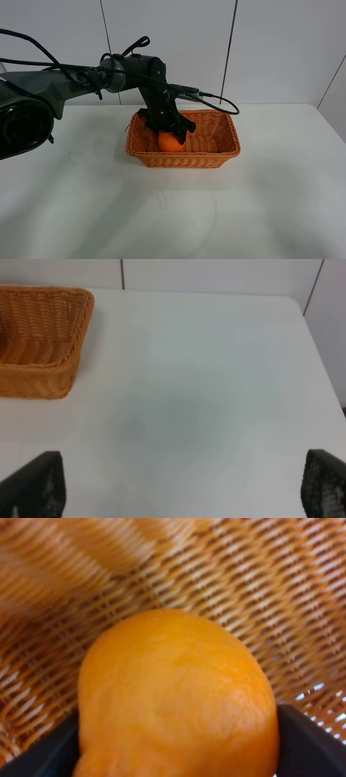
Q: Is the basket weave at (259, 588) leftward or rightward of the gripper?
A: Right.
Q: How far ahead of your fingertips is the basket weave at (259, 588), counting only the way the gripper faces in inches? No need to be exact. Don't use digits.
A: Two inches.
